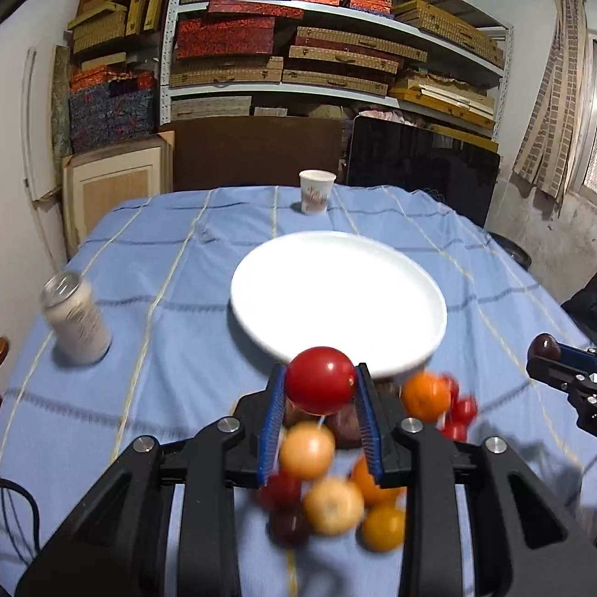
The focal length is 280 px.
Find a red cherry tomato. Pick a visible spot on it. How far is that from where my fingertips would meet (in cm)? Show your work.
Where the fingertips would meet: pixel (318, 376), depth ≈ 13.1 cm
Red cherry tomato: pixel (321, 376), depth ≈ 11.4 cm
Forward = object depth - fingertip depth = 11.4 - 13.1 = -1.7 cm
Right of the fingertips ≈ 0.1 cm
Down from the fingertips ≈ -0.4 cm
Straight-line distance = √(forward² + right² + down²) = √((-1.7)² + 0.1² + (-0.4)²) = 1.7 cm
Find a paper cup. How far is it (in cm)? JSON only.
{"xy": [316, 183], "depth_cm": 51.6}
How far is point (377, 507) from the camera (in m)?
0.160
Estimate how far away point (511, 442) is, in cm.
21.8
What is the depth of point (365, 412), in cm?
8.8
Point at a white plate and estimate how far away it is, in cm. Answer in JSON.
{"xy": [341, 291], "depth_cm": 36.9}
